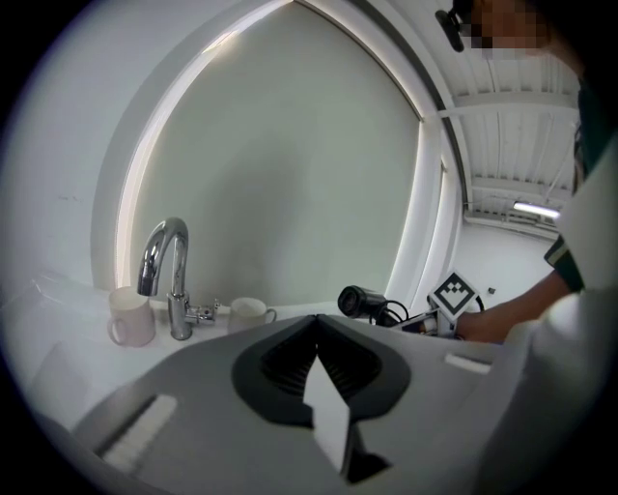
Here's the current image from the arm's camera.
Which is further off, the hair dryer seen at 362,303 or the spot at 389,177? spot at 389,177
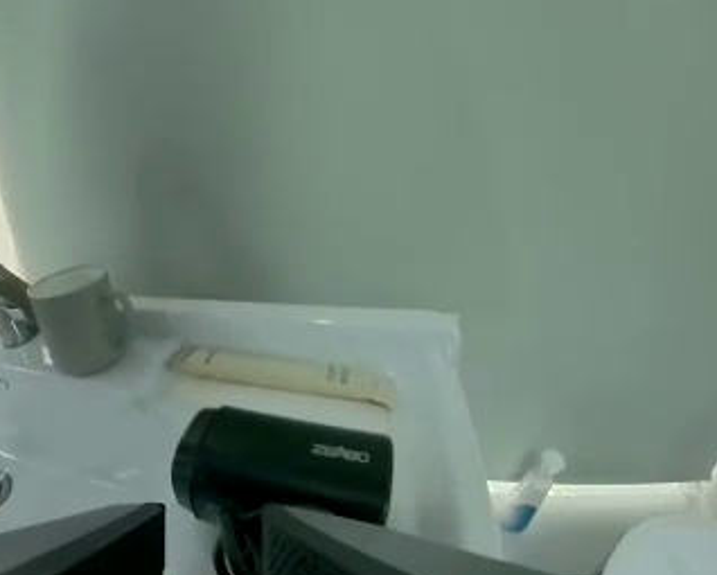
Which is further off, the spot at 357,366 or the spot at 476,422? spot at 476,422
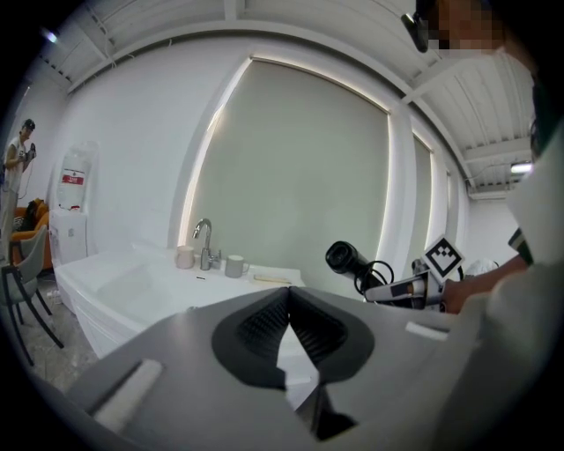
Which is further off, the hair dryer seen at 347,260 or the spot at 299,103? spot at 299,103
